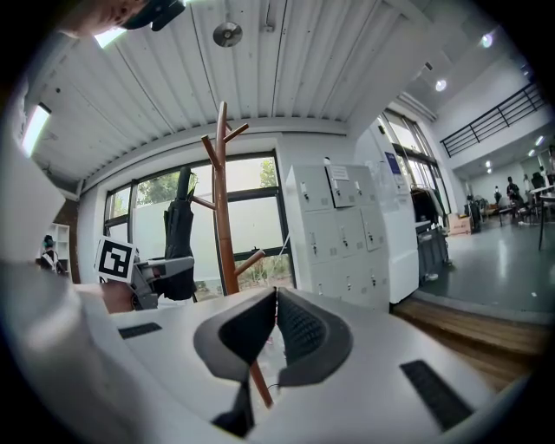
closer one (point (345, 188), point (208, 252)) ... point (345, 188)
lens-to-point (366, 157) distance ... 1.81 metres
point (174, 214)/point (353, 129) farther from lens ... point (353, 129)
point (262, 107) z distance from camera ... 1.38 metres
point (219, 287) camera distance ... 1.57 metres
